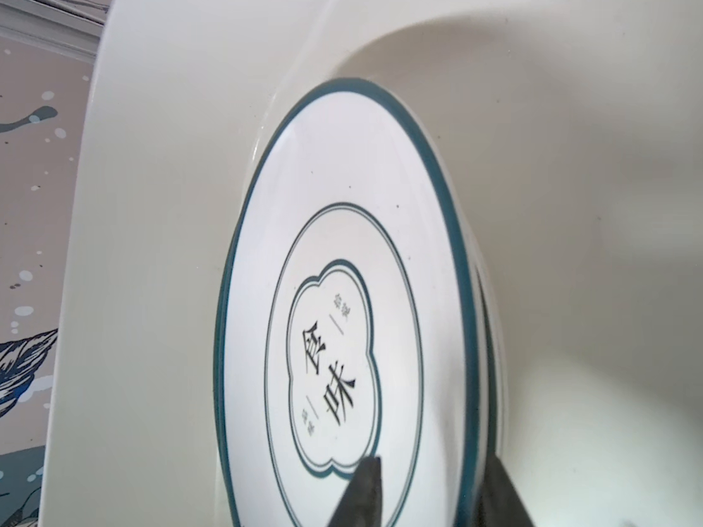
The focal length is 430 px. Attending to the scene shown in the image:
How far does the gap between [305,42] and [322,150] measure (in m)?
0.048

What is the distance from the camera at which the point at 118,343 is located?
0.804 feet

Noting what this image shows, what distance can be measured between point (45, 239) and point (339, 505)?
1.977 feet

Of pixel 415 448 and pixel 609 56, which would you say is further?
pixel 415 448

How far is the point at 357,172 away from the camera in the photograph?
0.487 feet

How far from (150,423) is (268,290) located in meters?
0.105

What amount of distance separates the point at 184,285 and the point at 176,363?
0.131 feet

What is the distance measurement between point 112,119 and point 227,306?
9.8 centimetres

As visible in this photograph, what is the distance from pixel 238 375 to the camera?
22.4 cm

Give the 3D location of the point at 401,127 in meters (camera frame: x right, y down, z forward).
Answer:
(0.016, -0.039, 0.128)

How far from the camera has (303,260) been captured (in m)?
0.183

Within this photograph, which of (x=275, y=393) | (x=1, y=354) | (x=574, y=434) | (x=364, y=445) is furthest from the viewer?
(x=1, y=354)

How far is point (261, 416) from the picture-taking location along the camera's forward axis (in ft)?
0.692

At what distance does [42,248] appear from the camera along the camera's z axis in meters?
0.571

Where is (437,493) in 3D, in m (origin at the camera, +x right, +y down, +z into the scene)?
(0.024, 0.058, 0.117)

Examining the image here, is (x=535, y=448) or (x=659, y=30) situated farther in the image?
(x=535, y=448)

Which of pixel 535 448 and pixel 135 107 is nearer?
pixel 535 448

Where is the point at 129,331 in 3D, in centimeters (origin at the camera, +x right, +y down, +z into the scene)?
(-11.1, 3.1, 24.7)

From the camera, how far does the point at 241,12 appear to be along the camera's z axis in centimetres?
16.9

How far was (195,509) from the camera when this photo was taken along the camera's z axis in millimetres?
261

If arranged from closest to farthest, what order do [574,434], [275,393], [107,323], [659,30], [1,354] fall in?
[659,30], [574,434], [275,393], [107,323], [1,354]

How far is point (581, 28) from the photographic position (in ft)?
0.337

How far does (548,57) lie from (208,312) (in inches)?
8.59
